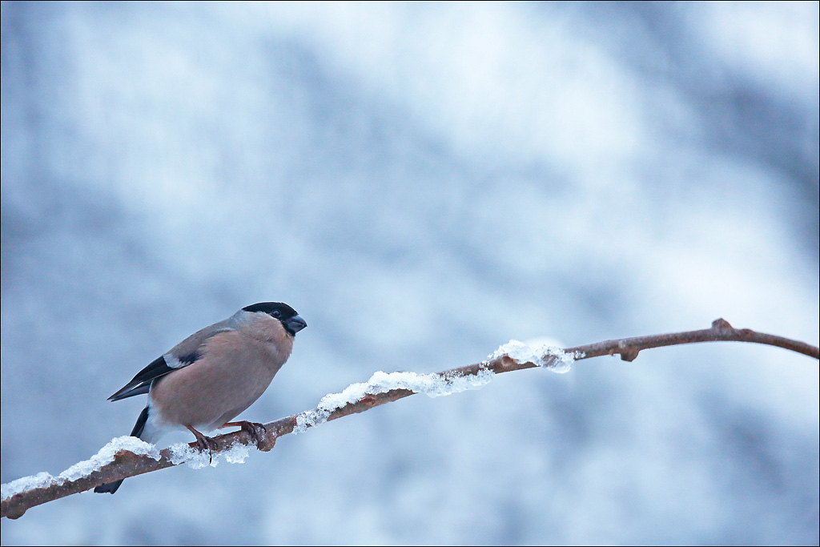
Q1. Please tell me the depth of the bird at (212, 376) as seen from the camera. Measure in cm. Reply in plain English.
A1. The bird at (212, 376) appears at a camera distance of 47.8 cm.

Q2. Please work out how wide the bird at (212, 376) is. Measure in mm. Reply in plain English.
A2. A gripper closing on the bird at (212, 376) needs an opening of about 67 mm.

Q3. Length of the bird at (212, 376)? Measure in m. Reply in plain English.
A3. The physical length of the bird at (212, 376) comes to roughly 0.145 m.

